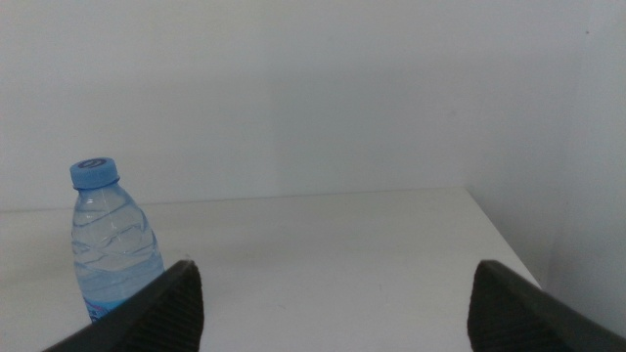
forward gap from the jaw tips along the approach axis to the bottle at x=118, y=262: 19.4 cm
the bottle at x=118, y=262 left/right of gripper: left
